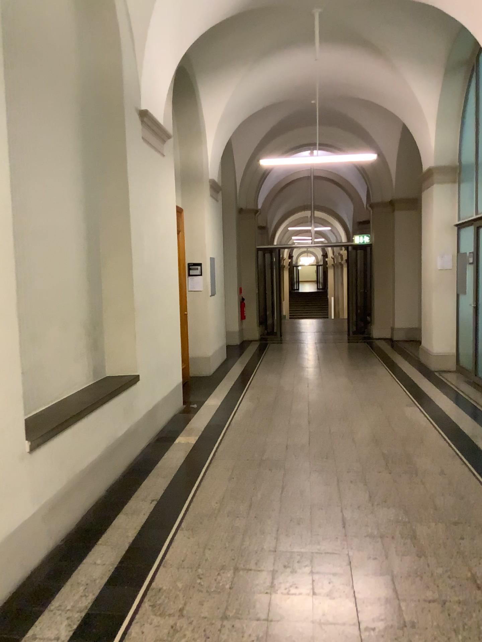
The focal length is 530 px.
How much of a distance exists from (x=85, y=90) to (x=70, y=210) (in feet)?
3.68

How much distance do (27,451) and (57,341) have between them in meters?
1.01

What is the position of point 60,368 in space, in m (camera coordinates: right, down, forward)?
(-1.25, 0.38, 3.70)

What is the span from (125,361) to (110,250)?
37.7 inches

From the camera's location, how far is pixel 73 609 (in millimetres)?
2490

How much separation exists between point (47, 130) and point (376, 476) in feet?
11.1

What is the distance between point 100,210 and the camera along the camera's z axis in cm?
450

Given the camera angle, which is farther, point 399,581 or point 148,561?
point 148,561

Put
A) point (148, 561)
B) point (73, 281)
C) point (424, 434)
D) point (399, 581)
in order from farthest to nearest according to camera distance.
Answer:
point (424, 434), point (73, 281), point (148, 561), point (399, 581)

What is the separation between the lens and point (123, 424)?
4.37m

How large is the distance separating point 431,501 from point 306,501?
32.5 inches

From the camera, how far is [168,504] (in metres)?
3.62

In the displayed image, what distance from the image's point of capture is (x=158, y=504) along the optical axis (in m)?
3.62

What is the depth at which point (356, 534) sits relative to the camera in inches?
123

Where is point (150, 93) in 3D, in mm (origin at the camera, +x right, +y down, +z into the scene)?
(-828, -2052, 4938)

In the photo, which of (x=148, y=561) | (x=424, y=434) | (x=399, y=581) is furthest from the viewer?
(x=424, y=434)

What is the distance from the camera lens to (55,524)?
122 inches

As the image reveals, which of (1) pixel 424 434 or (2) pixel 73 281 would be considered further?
(1) pixel 424 434

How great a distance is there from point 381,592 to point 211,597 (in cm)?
82

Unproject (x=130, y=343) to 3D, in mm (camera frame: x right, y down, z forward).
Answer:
(-950, 257, 4625)

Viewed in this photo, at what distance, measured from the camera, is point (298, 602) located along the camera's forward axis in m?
2.50

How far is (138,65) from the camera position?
4668 mm
